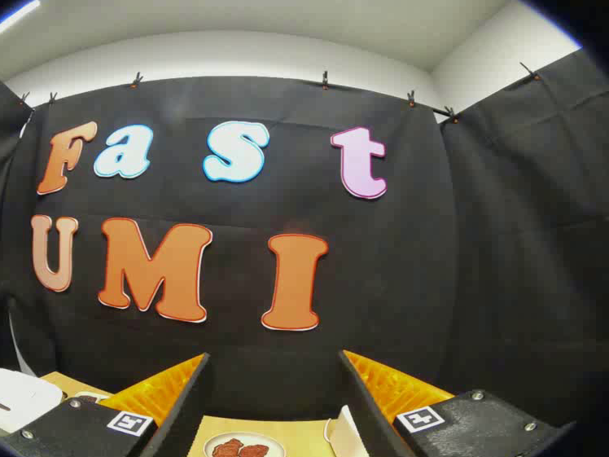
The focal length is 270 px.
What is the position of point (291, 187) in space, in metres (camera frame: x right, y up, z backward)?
(-0.039, 0.139, -0.774)

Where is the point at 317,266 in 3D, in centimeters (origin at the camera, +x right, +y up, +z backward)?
(4.0, -12.4, -74.3)

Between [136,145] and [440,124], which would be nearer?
[136,145]

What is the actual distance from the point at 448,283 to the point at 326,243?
48.2 centimetres

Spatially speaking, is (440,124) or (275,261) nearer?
(275,261)

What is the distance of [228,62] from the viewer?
47.57 inches

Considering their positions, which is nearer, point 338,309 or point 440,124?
point 338,309

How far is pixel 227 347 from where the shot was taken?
2.148 ft

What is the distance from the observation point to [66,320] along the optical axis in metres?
0.570

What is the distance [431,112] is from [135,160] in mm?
1244

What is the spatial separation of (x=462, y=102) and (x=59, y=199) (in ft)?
7.531

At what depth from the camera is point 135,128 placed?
73.2cm

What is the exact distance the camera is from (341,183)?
2.656ft

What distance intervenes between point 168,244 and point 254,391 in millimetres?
572

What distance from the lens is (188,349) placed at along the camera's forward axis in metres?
0.634

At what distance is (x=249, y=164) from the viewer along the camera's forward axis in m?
0.763

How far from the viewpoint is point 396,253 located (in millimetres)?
799

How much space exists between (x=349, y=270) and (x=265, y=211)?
315mm

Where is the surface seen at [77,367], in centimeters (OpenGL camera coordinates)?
(-81.9, -58.4, -54.2)

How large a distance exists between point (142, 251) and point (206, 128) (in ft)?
1.636

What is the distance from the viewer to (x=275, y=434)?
1.729ft
